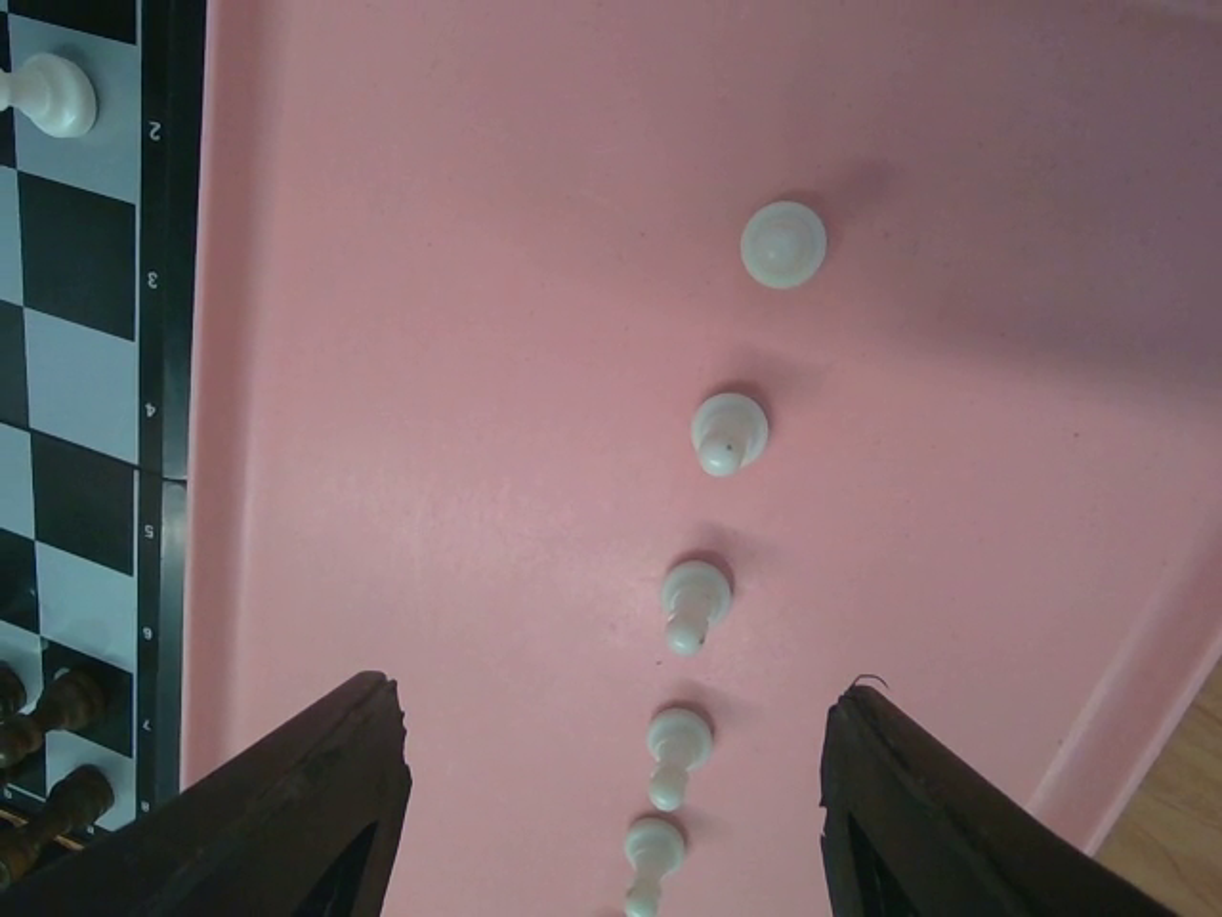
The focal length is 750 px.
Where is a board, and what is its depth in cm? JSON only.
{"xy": [96, 205], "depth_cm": 16.4}
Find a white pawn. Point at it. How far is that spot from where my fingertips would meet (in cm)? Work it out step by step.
Where the fingertips would meet: at (620, 722), depth ≈ 9.5 cm
White pawn: at (680, 736), depth ≈ 17.8 cm
Ahead = object depth - fingertip depth = 17.8 - 9.5 = 8.3 cm
Right of the fingertips ≈ 1.5 cm
Down from the fingertips ≈ 3.3 cm
Distance = sqrt(ahead^2 + right^2 + down^2) = sqrt(8.3^2 + 1.5^2 + 3.3^2) = 9.1 cm
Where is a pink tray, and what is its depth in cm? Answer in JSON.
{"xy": [478, 295], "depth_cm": 16.3}
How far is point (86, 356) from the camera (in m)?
0.18
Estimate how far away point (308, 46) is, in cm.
15.4
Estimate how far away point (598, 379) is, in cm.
16.2
